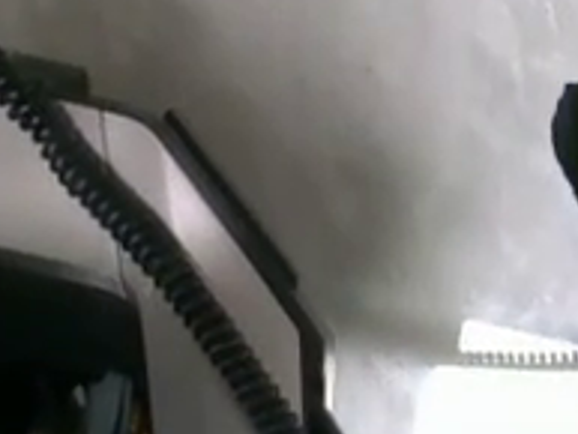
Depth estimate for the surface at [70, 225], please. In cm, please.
52.9
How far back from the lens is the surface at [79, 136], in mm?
514
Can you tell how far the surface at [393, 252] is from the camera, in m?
0.799
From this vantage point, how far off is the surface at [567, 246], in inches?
31.0
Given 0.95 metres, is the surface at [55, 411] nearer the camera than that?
yes
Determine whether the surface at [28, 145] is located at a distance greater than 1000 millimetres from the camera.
no
